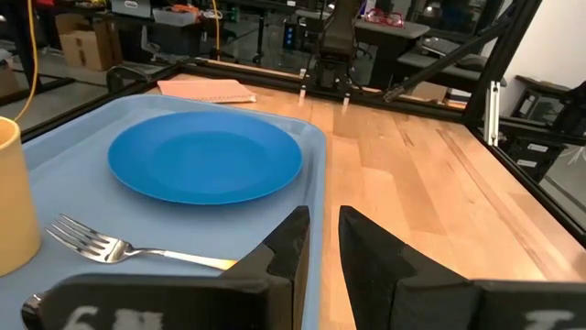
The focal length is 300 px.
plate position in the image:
206,165
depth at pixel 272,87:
740 mm
